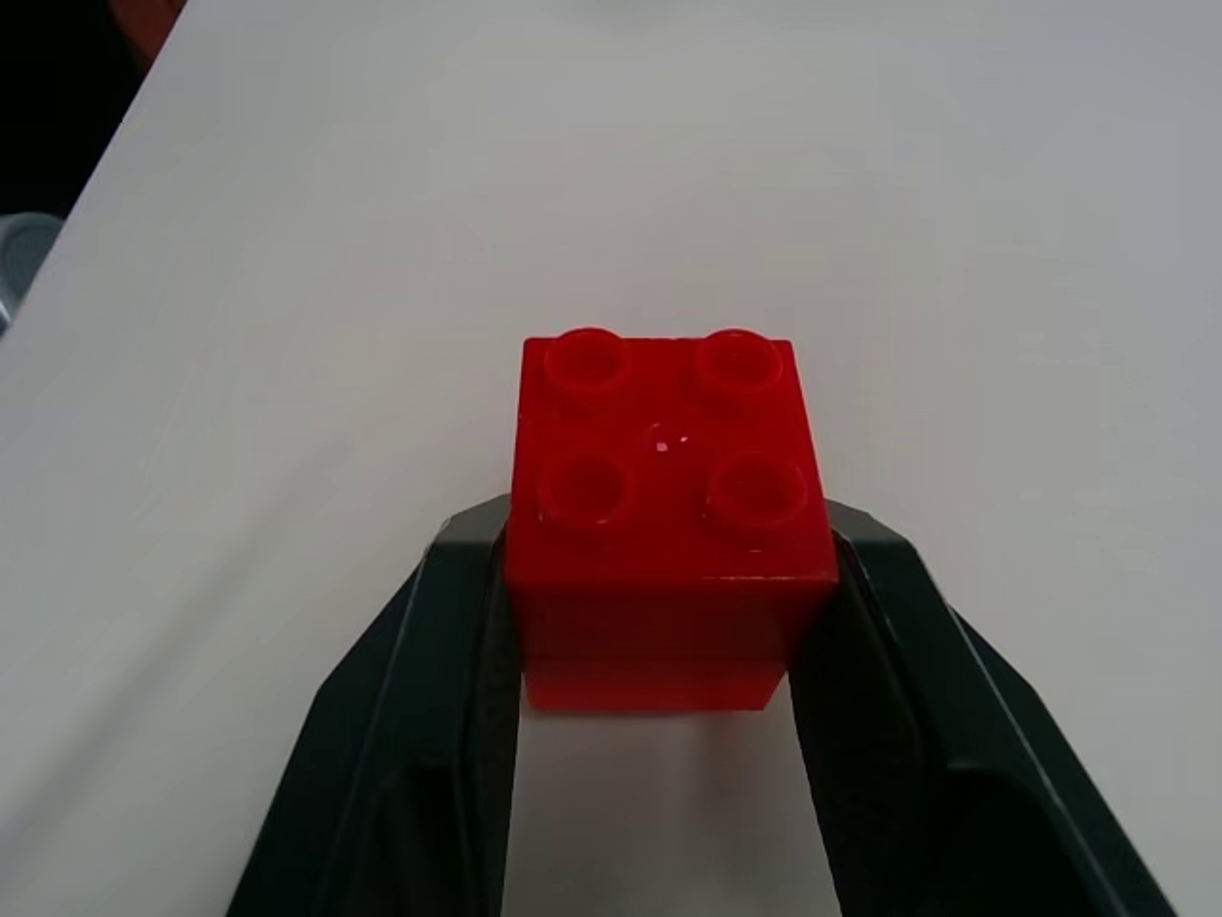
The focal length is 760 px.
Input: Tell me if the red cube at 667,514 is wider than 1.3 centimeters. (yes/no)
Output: Yes.
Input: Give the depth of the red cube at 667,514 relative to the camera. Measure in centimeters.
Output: The red cube at 667,514 sits about 7.3 centimeters away.
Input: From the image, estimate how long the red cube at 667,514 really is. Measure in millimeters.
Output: It comes to about 44 millimeters.
